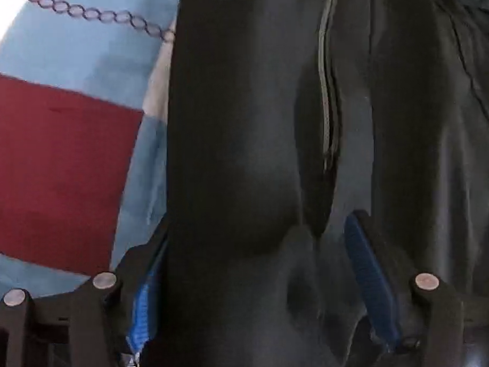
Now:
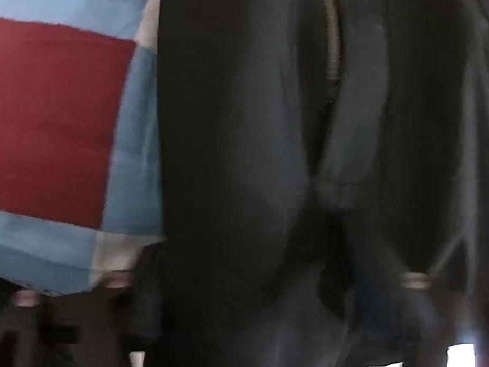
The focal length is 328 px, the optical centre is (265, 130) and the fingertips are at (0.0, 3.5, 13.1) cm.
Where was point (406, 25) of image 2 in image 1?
[391, 94]
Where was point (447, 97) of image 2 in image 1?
[425, 161]
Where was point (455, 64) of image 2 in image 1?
[434, 129]
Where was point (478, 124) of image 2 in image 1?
[453, 182]
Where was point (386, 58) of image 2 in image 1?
[373, 128]
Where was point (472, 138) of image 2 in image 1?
[447, 196]
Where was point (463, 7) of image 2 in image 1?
[445, 66]
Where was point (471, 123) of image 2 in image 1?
[447, 182]
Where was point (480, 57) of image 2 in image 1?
[458, 117]
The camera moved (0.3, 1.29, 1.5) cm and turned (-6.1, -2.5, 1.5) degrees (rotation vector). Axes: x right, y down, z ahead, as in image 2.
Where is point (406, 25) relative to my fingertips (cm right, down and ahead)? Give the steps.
Same point in image 1: (391, 94)
Lens distortion: too large to triangulate
Depth by eye ≈ 14.9 cm
Right of the camera ≈ 7.1 cm
Down from the camera ≈ -5.3 cm
Offset = (right, down, depth) − fingertips = (7.1, -5.3, 14.9) − (0.0, 3.5, 13.1) = (7.1, -8.8, 1.8) cm
Between the fingers? no
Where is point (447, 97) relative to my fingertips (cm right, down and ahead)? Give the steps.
Same point in image 1: (425, 161)
Lens distortion: too large to triangulate
Depth by eye ≈ 13.7 cm
Right of the camera ≈ 8.6 cm
Down from the camera ≈ -1.6 cm
Offset = (right, down, depth) − fingertips = (8.6, -1.6, 13.7) − (0.0, 3.5, 13.1) = (8.6, -5.1, 0.6) cm
Between the fingers? no
